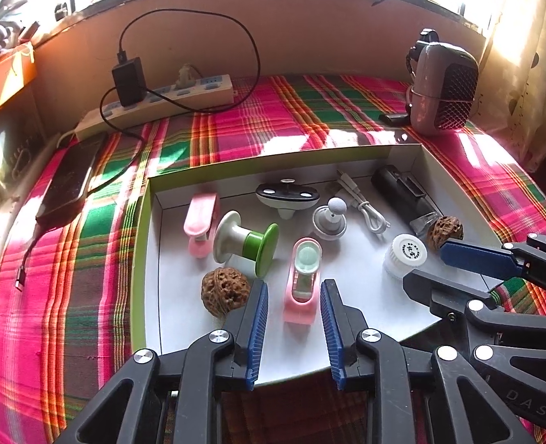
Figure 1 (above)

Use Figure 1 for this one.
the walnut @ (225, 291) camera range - 128 millimeters
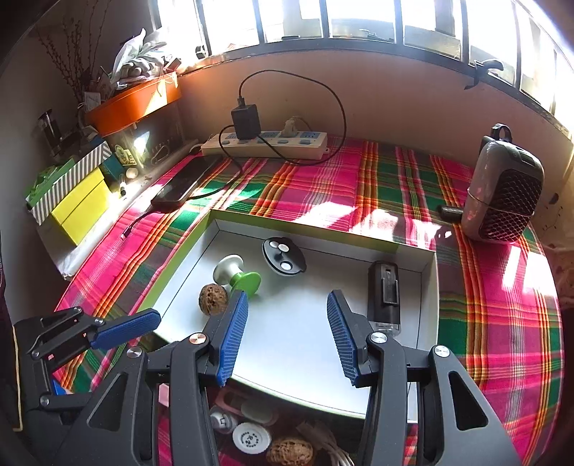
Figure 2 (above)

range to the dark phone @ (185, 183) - 341 millimeters
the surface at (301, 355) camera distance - 161 millimeters
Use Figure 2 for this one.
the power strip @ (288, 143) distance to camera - 367 millimeters
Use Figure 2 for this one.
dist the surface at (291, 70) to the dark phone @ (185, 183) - 309 millimeters
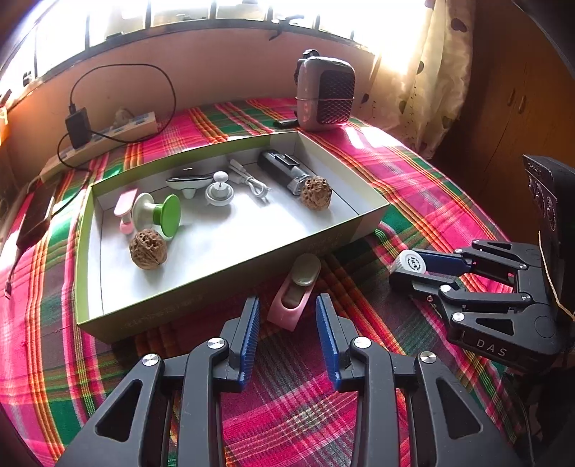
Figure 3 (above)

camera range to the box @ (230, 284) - 126 millimeters
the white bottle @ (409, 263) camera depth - 154 millimeters
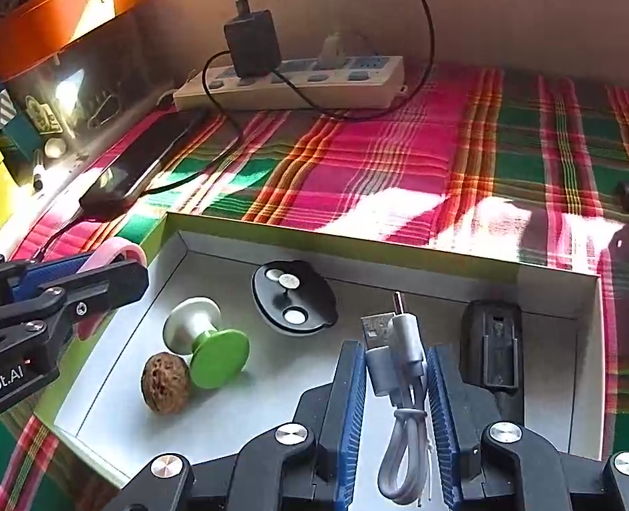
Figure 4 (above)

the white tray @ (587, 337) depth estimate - 146 millimeters
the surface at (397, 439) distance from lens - 110 millimeters
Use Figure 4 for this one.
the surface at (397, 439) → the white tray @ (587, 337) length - 102 millimeters
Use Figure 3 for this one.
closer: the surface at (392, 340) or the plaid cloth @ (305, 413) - The plaid cloth @ (305, 413)
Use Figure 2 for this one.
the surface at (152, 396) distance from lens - 55 millimeters
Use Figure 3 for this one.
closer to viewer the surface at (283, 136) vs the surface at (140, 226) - The surface at (140, 226)
